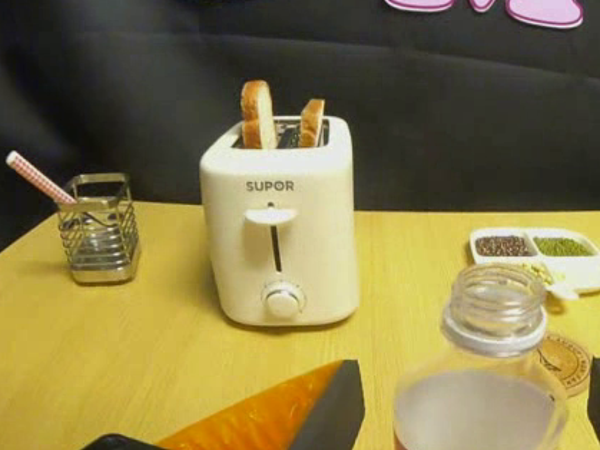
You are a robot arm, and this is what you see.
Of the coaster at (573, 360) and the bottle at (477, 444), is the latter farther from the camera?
no

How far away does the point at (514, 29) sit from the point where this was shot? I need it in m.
around 0.616 metres

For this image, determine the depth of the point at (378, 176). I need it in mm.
around 724 millimetres

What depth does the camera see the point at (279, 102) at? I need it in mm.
around 683 millimetres

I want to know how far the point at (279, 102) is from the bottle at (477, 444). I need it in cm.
around 63.6 centimetres

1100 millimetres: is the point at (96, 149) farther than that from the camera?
no

